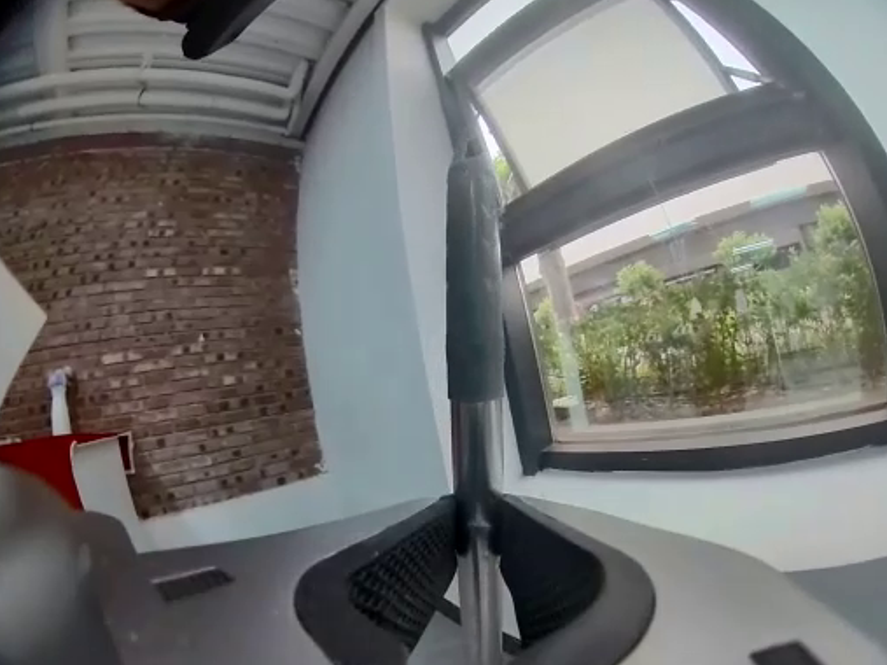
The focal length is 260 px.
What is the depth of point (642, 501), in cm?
41.1
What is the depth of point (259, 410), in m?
1.085
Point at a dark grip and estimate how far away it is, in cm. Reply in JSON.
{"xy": [474, 335], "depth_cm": 10.3}
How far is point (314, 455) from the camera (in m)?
1.242
